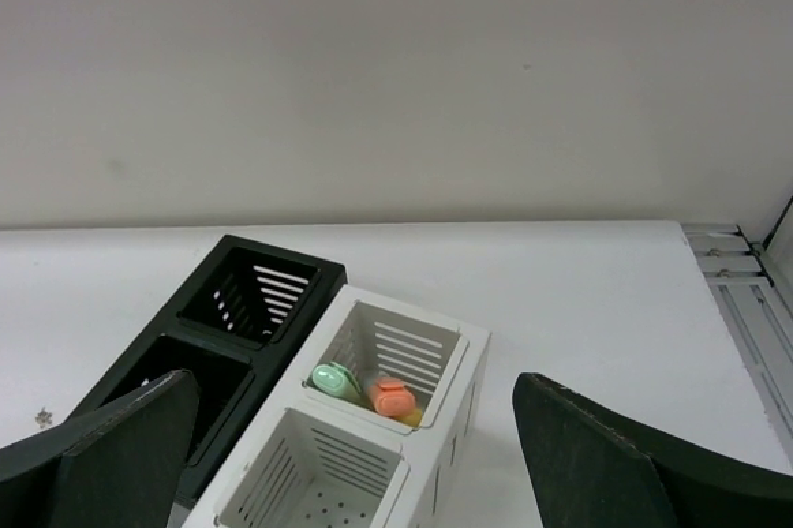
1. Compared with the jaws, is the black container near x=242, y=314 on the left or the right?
left
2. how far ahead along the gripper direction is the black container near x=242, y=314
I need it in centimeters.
roughly 20.6 cm
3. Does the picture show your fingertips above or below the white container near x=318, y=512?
above
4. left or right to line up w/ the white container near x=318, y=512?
left
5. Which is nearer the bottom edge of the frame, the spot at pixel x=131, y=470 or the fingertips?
the spot at pixel x=131, y=470
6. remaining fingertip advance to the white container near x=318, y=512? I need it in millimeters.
roughly 57 mm
